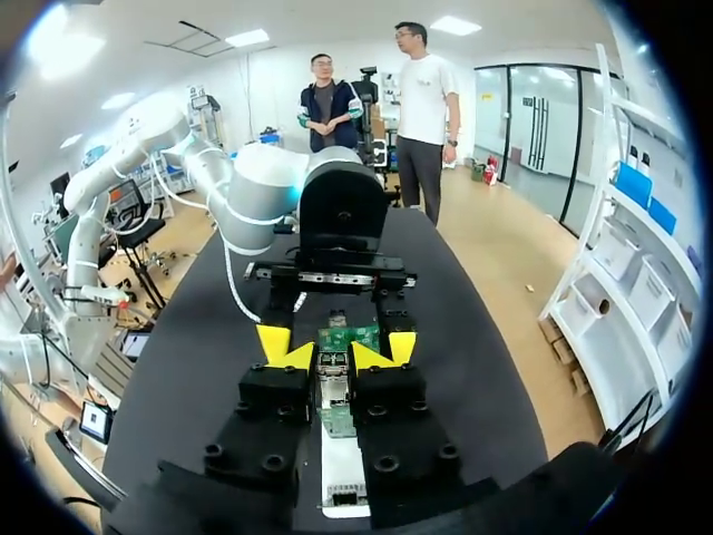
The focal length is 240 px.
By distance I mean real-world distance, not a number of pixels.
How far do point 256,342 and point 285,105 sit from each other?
11.878 feet

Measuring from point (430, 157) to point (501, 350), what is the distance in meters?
1.31

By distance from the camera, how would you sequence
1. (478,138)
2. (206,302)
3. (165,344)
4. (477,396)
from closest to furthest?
1. (477,396)
2. (165,344)
3. (206,302)
4. (478,138)

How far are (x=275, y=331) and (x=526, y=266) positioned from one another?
2104mm

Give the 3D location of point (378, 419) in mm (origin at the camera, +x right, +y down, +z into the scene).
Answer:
(12, 52, 64)

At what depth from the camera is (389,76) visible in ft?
9.81

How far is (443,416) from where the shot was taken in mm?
238

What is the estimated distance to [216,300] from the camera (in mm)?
441

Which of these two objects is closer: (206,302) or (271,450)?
(271,450)

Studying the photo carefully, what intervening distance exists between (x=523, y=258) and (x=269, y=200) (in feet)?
7.05

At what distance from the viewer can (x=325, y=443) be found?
0.22 m

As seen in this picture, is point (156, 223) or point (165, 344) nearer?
point (165, 344)

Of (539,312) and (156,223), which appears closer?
(539,312)

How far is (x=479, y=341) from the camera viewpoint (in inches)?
12.76

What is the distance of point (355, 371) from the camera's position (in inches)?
3.44

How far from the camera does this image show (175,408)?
0.792 ft

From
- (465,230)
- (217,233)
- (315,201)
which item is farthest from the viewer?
(465,230)

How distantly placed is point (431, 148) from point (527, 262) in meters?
1.29

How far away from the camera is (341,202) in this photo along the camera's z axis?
0.17 metres

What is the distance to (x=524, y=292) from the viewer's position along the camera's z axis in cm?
130.9

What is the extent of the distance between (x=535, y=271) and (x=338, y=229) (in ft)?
6.75

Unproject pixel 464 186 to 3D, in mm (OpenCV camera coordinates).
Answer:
(1789, -1078, 3010)

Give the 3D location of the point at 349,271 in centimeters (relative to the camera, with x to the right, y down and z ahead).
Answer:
(0.6, 0.9, 18.7)
